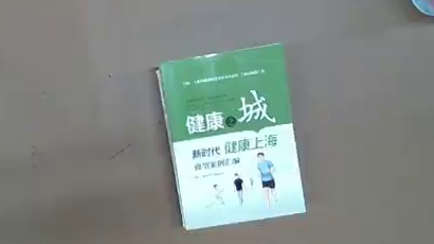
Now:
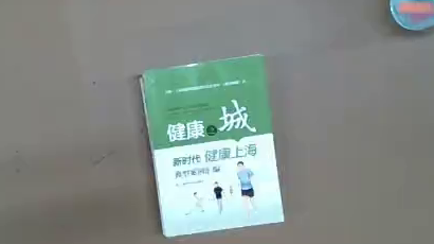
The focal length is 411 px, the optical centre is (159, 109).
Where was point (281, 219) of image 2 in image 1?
[303, 209]
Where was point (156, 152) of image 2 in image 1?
[174, 144]
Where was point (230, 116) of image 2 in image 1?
[249, 106]
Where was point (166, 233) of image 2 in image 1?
[186, 227]
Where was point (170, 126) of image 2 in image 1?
[189, 118]
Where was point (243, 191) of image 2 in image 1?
[264, 182]
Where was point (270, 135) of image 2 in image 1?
[290, 125]
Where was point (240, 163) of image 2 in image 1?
[260, 154]
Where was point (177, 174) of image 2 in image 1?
[196, 166]
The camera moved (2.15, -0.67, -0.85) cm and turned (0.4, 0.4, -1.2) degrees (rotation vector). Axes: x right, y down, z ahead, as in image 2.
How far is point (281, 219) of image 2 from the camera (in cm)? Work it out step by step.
Same point in image 1: (303, 209)
Lens distortion: small
Corrected for the turn = (303, 209) rotated by (-0.4, -0.4, 1.2) degrees = (298, 215)
Disparity in x = 298 − 281 = 17 px
Pixels from centre = 298 − 159 = 139 px
Depth = (focal length × move right − pixels from centre × move ahead) / disparity = (411 × 2.15 − 139 × (-0.85)) / 17 = (883.65 − (-118.15)) / 17 = 1001.8 / 17 = 58.9 cm
